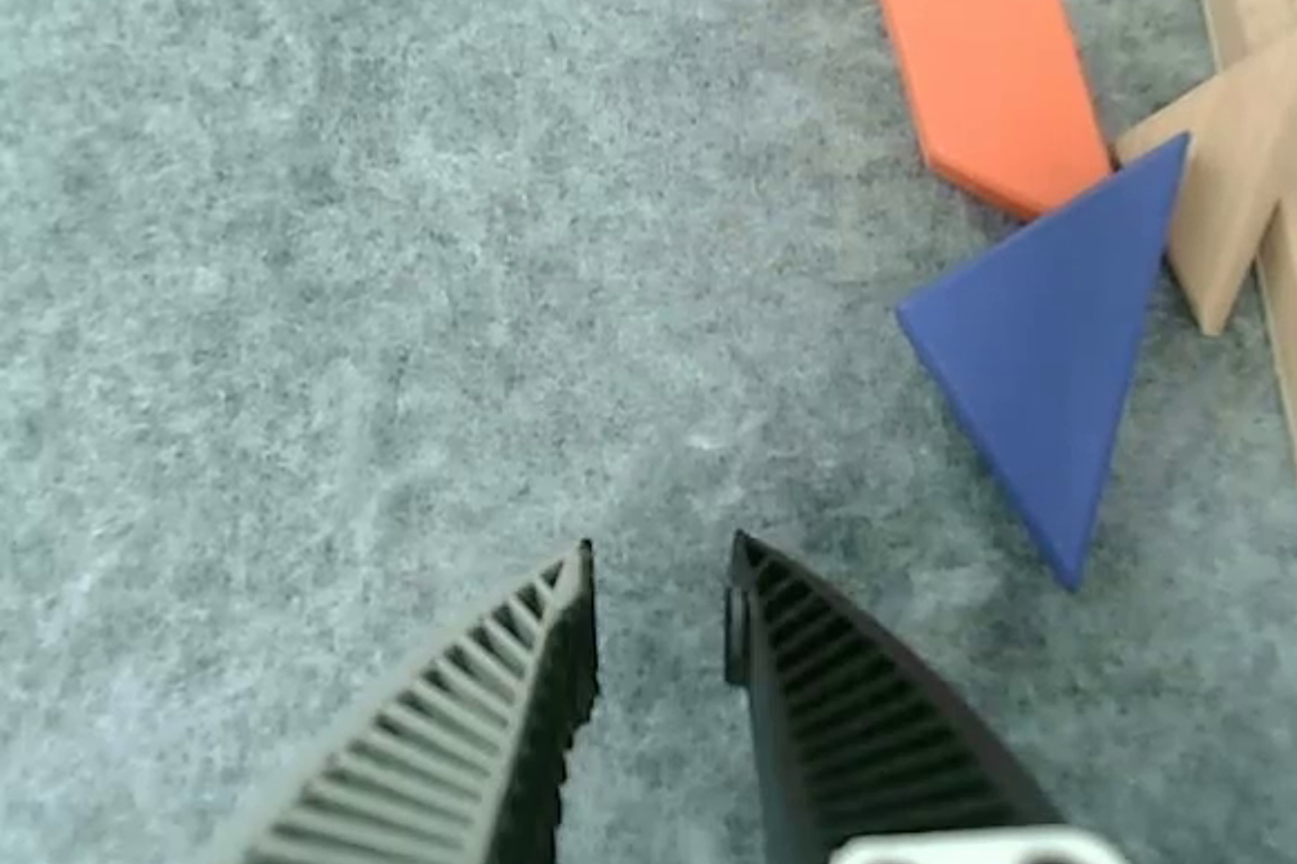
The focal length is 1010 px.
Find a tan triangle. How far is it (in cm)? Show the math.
Location: (1242, 152)
Edges: (1156, 112), (1290, 175)
Apparent size = √((1290 − 1156)² + (175 − 112)²) = 148 px
Actual size ≈ 2.2 cm
Depth = focal length × actual size ÷ apparent size = 1010 × 2.2 ÷ 148 = 15.0 cm
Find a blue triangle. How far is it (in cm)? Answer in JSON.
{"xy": [1059, 347], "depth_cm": 14.3}
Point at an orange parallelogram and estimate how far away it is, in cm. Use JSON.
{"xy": [981, 45], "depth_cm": 15.6}
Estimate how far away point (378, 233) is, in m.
0.165
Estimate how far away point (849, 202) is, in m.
0.163
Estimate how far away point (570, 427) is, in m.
0.157
